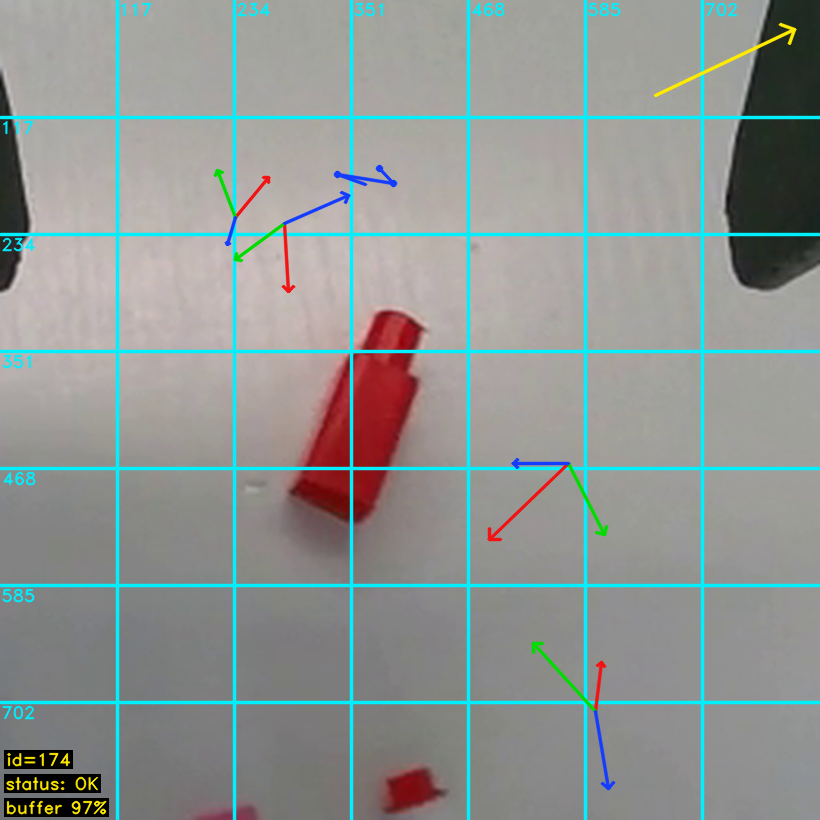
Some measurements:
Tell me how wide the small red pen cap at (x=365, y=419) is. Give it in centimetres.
1.3 cm
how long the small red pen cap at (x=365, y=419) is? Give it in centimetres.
3.5 cm
